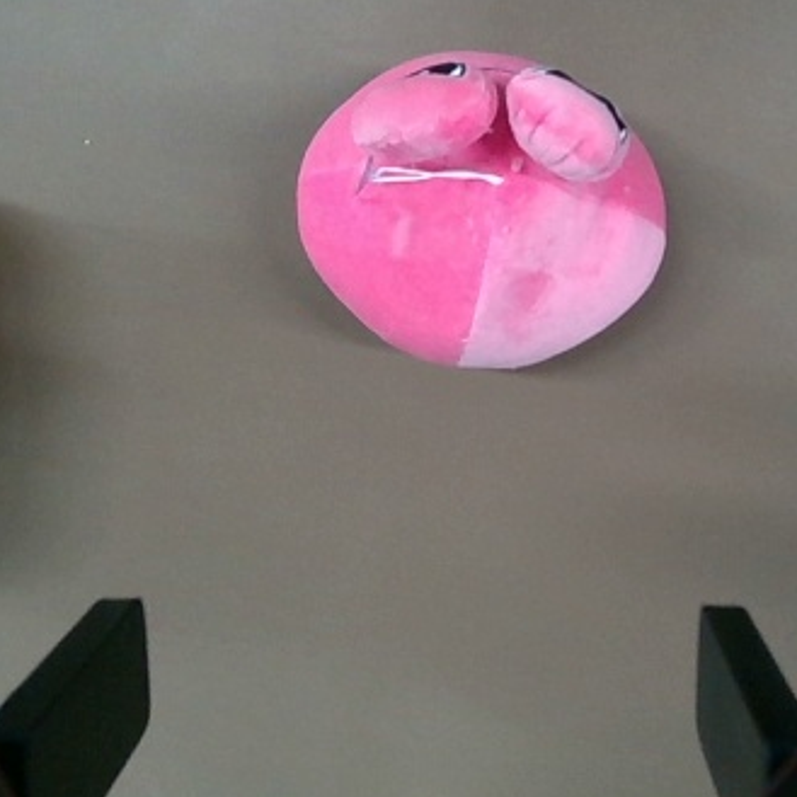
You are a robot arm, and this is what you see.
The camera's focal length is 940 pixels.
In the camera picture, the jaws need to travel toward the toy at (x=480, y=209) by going up.
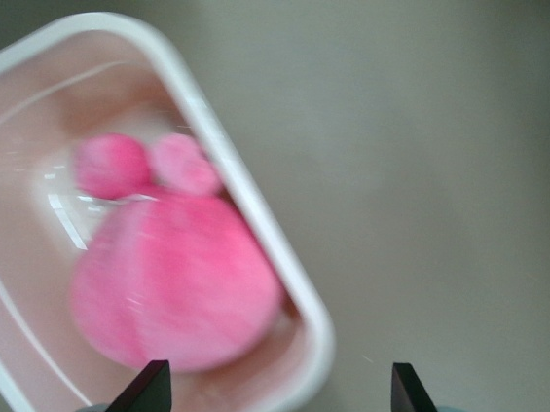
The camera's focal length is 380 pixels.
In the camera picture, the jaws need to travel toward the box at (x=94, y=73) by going up.
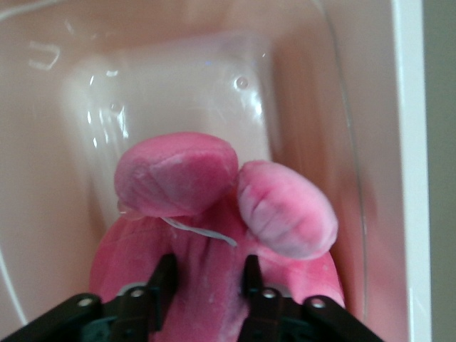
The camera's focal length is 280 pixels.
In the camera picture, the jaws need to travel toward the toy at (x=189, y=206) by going up.
